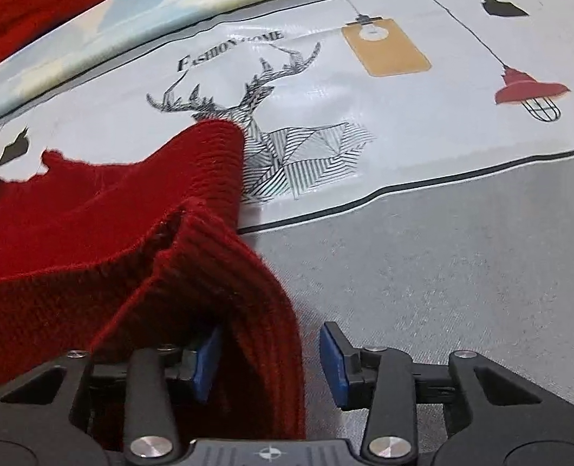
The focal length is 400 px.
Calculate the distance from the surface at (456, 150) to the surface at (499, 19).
Approx. 22.4 centimetres.
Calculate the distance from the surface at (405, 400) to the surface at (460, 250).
Approx. 16.8 centimetres.
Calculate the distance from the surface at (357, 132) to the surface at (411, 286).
Approx. 12.9 centimetres.
